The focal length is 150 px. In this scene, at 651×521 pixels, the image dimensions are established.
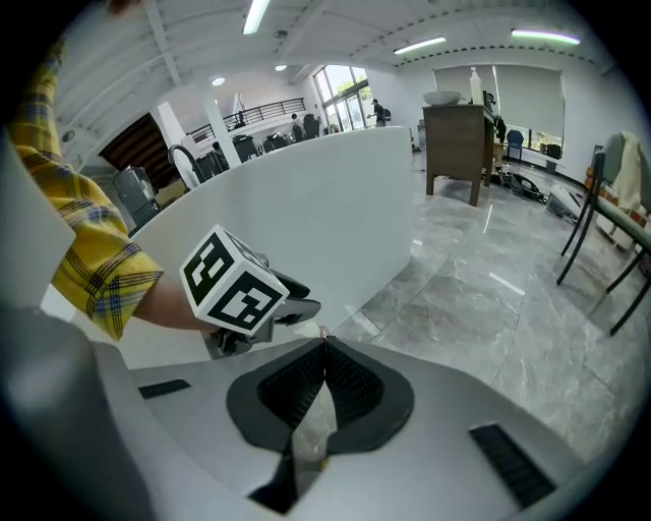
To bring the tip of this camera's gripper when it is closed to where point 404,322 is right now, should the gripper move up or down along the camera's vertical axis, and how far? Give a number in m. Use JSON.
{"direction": "down", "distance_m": 0.157}

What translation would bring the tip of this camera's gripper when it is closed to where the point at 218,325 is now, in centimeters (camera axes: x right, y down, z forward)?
(-8.8, 0.2, 0.8)

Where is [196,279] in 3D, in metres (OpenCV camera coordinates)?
(-0.113, 0.015, 0.111)

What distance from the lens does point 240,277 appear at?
0.111 m

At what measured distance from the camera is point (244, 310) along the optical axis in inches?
4.99

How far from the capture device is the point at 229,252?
114 millimetres

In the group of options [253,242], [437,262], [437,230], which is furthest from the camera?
[437,230]

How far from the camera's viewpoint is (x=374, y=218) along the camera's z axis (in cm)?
41.9

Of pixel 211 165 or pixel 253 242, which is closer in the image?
pixel 253 242

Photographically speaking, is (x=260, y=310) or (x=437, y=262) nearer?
(x=260, y=310)

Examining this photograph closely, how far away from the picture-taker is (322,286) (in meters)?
0.416

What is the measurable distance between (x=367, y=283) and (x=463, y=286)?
16.18 inches

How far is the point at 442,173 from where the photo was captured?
95.6 cm

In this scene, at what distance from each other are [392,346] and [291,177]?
0.541 m

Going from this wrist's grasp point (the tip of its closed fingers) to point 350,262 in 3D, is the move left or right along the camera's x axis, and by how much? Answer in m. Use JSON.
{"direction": "right", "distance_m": 0.076}

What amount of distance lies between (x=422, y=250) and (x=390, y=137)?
57.4 centimetres

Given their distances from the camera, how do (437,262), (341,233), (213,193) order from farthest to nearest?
(437,262), (341,233), (213,193)

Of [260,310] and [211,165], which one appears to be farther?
[211,165]

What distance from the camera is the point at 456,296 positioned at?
0.483 m

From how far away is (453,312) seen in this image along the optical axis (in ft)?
1.463

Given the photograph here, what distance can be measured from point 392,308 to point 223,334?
543 millimetres

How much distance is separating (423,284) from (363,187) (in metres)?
0.472

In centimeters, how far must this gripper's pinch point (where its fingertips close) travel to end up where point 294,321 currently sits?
11.6

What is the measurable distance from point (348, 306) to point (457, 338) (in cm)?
38.9

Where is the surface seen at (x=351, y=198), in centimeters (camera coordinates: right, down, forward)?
(5.9, -14.9, 34.5)

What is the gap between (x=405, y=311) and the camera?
1.696 feet

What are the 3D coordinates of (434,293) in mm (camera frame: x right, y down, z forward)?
(427, 122, 527)
